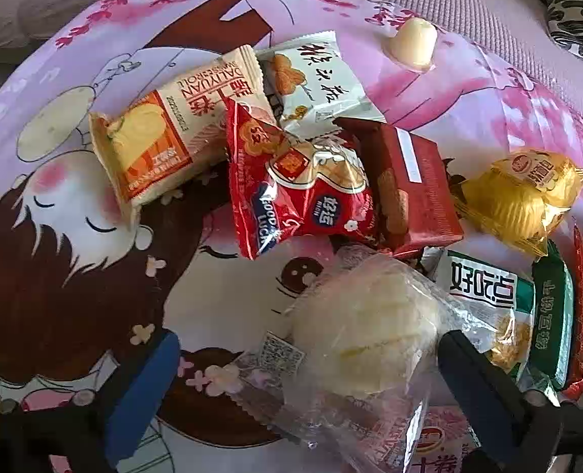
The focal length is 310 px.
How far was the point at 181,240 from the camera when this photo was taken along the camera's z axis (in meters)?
0.153

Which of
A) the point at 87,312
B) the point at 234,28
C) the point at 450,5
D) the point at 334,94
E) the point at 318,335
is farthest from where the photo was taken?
the point at 450,5

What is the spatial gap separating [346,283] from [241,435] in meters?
0.087

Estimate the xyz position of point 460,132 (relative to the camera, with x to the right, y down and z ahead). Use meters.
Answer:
(0.121, -0.076, 0.192)

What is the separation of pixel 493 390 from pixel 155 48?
0.880ft

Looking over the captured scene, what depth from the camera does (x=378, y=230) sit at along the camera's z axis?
0.141 m

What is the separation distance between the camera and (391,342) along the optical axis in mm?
95

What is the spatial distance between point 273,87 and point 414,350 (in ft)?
0.514

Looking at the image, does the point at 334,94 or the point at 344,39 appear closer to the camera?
the point at 334,94

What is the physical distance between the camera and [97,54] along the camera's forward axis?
183 mm

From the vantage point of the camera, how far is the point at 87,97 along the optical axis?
0.545ft

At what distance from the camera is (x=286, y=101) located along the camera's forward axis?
165mm

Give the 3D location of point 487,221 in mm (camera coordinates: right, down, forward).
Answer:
(105, -9, 144)

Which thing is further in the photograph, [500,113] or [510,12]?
[510,12]

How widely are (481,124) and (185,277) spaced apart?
23.2cm

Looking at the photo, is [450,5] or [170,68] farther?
[450,5]

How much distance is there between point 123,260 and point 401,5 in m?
0.384

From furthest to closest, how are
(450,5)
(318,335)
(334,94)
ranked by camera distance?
(450,5) > (334,94) > (318,335)

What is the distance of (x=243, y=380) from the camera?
131mm

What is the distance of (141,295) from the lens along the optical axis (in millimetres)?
140

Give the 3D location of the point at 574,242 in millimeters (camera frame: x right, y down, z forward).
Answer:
(220, 3, 168)

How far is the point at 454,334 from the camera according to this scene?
3.64 inches

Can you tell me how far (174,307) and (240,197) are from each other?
0.215 ft
